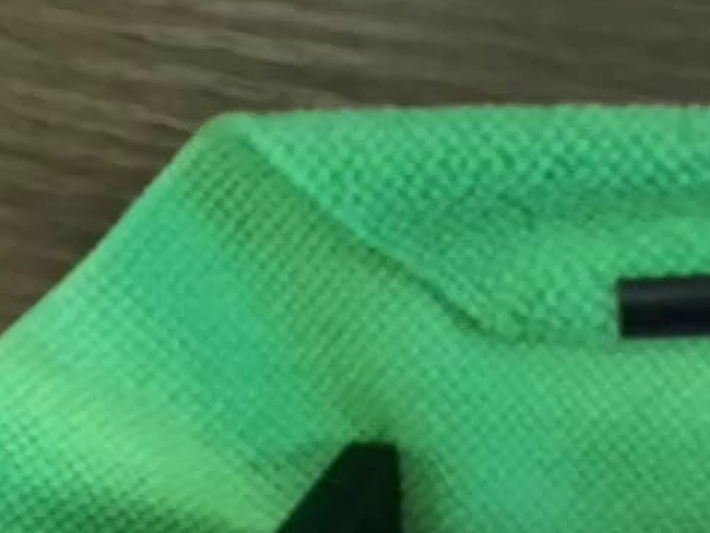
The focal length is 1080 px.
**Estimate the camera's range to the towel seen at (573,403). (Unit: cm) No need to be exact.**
15 cm.

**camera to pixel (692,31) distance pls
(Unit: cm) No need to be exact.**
15 cm.

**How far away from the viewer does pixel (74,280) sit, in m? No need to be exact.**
0.16 m.

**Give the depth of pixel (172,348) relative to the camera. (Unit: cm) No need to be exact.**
16 cm.

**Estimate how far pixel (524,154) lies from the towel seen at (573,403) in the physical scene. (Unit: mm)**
35 mm.

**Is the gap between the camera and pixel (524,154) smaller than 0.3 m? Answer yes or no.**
Yes.

